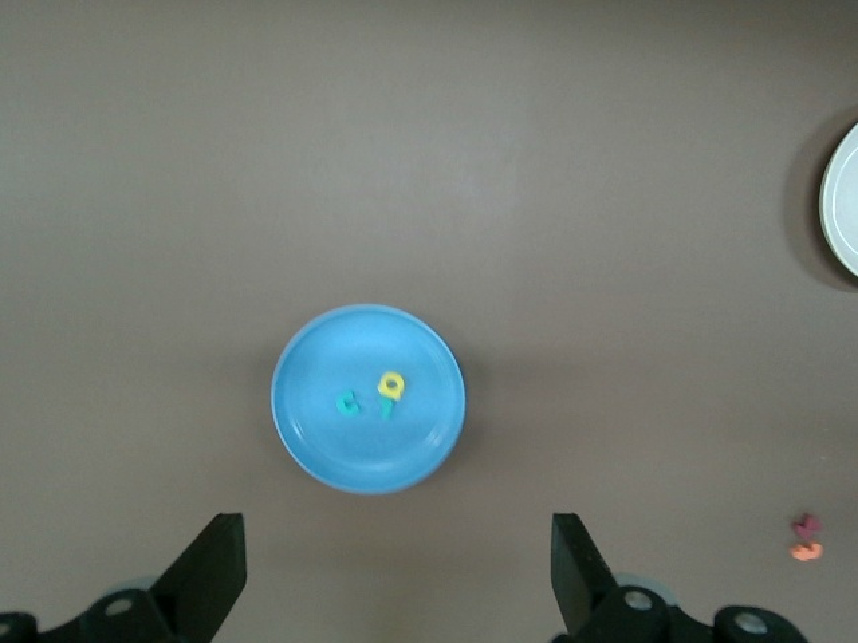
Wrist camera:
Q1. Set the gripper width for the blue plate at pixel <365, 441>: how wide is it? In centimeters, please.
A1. 19.8 cm or so.

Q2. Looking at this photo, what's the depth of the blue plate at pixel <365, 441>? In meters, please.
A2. Estimated at 0.560 m.

